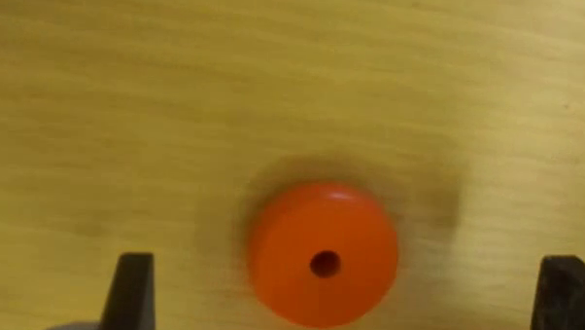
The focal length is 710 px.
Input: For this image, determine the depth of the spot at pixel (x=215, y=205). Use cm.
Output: Estimated at 17.5 centimetres.
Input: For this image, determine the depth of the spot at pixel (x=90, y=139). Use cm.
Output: Estimated at 16.5 centimetres.
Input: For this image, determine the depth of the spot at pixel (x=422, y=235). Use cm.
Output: Estimated at 18.7 centimetres.
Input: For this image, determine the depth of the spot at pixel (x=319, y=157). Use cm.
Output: Estimated at 17.6 centimetres.
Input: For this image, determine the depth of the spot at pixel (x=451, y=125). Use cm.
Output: Estimated at 17.9 centimetres.
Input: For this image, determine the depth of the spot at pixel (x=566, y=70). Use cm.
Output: Estimated at 17.9 centimetres.
